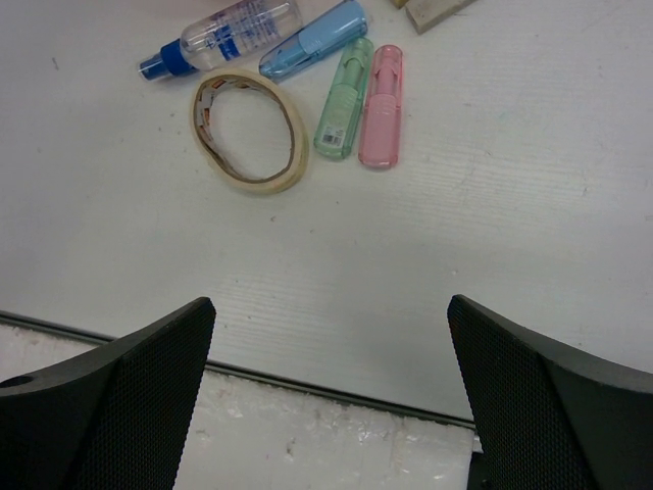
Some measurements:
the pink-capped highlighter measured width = 0.024 metres
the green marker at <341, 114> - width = 0.024 metres
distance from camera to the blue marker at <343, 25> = 0.278 metres
